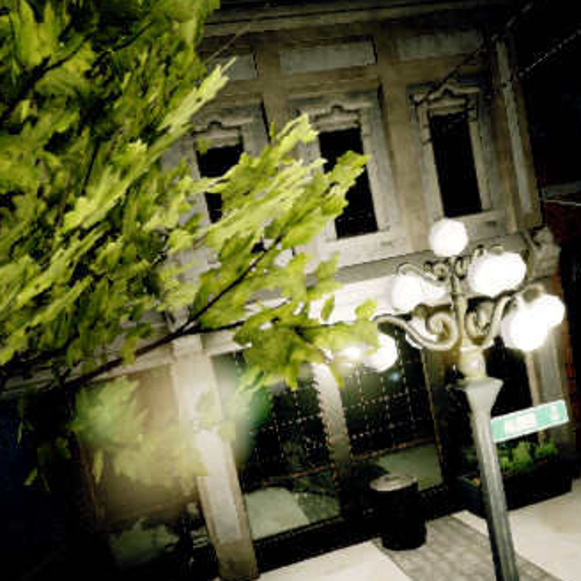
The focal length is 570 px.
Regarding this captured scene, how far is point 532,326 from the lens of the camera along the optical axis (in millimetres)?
3065

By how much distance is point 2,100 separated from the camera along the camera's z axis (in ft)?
7.06

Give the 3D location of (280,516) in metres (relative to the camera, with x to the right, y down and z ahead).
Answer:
(-0.13, 3.06, 7.26)

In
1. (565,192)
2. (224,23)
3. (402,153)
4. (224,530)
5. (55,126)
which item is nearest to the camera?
(55,126)

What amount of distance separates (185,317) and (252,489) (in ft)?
8.07

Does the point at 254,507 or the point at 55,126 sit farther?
the point at 254,507

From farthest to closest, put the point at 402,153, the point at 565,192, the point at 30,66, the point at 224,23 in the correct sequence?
the point at 565,192 → the point at 402,153 → the point at 224,23 → the point at 30,66

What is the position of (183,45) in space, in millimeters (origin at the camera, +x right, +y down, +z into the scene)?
(-570, -1269, 3258)

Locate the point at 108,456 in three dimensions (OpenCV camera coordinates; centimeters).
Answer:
(-235, 217, 709)

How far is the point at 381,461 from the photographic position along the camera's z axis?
7.65 m

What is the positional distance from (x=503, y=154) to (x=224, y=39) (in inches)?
158

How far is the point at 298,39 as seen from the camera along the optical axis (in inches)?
302

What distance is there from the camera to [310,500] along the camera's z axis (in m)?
7.37

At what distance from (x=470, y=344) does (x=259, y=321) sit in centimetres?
173

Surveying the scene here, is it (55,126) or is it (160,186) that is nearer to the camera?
(55,126)

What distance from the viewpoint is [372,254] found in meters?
7.87

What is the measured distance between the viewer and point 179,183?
2949 mm

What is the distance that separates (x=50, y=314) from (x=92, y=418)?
57cm

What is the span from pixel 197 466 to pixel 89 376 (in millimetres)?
977

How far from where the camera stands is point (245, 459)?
7195mm

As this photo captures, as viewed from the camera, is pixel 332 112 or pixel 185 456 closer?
pixel 185 456

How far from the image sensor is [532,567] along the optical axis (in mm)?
5895

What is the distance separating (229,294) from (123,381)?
2.25ft
